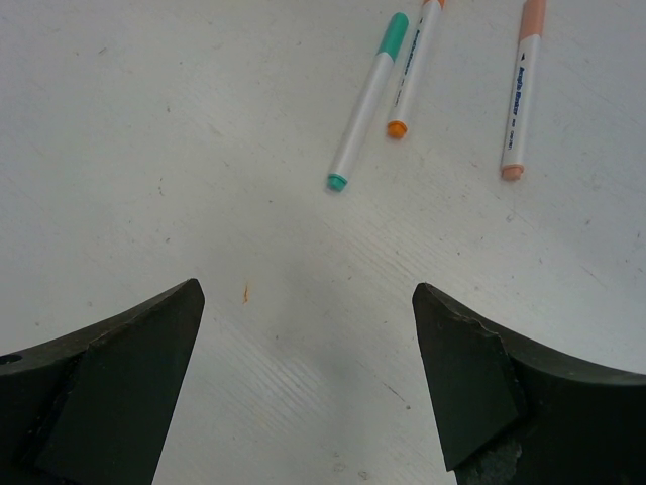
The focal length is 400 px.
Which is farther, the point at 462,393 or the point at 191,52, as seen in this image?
the point at 191,52

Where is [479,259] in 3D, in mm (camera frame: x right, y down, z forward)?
(97, 7, 244)

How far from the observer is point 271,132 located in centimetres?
26.2

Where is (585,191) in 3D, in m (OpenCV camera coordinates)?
(0.164, -0.036, 0.244)

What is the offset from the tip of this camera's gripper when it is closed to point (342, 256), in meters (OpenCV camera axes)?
(0.019, -0.012, 0.101)

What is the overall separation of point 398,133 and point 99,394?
8.59 inches

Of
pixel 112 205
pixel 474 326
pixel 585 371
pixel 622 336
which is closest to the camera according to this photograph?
pixel 585 371

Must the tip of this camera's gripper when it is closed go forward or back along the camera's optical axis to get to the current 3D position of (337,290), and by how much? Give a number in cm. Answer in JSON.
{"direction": "forward", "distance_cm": 9.9}

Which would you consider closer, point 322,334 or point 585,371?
point 585,371

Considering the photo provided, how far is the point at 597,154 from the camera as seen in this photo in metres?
0.246

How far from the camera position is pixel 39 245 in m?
0.265

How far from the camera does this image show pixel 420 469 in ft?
0.766

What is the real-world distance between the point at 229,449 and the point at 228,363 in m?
0.052

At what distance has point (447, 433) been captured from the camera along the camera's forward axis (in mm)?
112

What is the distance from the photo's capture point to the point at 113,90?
273 millimetres

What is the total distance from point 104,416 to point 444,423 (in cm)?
8.9

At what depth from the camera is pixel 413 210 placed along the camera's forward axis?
250mm

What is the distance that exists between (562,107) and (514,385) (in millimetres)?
242

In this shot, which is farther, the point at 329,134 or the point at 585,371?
the point at 329,134

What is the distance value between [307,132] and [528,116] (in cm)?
13.9

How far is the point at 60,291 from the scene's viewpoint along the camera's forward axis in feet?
0.854

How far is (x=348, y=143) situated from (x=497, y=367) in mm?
194

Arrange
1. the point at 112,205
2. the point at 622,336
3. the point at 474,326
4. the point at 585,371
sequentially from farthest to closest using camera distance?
1. the point at 112,205
2. the point at 622,336
3. the point at 474,326
4. the point at 585,371

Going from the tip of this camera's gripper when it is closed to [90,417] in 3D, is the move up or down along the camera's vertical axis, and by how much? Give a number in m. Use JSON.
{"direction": "down", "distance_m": 0.018}

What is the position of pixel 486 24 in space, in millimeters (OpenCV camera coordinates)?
(108, -148, 260)

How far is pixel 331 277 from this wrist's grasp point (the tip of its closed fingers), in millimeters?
100

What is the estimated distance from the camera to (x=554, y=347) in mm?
236
